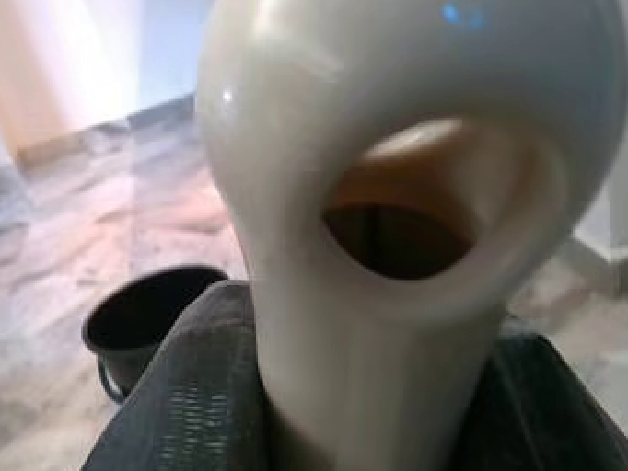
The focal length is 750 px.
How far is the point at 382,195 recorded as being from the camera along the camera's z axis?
0.067m

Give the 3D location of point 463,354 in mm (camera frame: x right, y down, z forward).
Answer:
(12, 10, 63)

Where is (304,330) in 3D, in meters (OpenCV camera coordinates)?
(-0.001, 0.008, 0.061)

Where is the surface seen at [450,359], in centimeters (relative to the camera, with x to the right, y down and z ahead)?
(1.1, 1.0, 6.3)

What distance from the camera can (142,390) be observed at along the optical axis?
69mm

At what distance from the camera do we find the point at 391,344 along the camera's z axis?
6.0cm

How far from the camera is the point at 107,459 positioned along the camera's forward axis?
0.202 ft

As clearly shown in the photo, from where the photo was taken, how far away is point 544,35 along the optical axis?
0.204 feet

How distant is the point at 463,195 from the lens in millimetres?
65

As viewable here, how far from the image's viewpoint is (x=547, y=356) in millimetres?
73

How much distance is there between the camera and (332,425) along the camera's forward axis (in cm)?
6.7

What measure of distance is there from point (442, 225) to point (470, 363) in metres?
0.012

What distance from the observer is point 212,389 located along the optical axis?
0.065 meters
